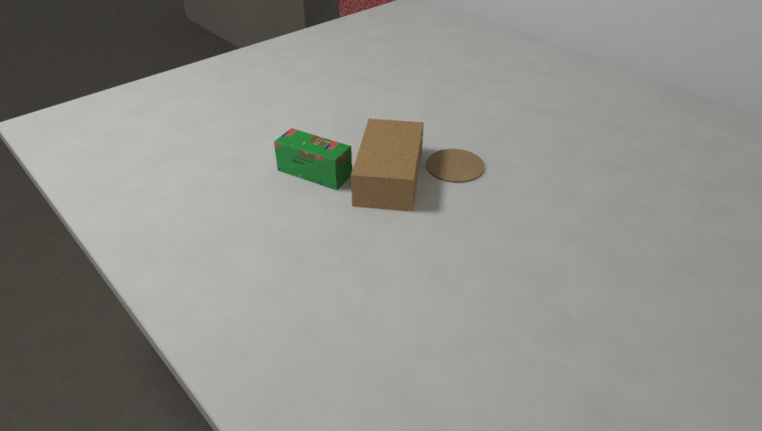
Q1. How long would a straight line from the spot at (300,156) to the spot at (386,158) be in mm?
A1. 131

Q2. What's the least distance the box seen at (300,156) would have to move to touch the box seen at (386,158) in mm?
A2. 13

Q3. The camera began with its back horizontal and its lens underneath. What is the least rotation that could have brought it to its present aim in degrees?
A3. 51

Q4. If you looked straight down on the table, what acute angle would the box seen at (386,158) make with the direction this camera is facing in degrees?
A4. 8

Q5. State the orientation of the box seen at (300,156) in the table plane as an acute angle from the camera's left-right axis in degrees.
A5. 29

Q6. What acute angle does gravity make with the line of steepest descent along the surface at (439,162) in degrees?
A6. 90

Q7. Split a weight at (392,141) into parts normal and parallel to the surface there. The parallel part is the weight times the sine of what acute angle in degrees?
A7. 0

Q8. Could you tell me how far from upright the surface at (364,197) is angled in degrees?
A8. 0

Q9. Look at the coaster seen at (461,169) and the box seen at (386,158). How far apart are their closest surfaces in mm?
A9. 9

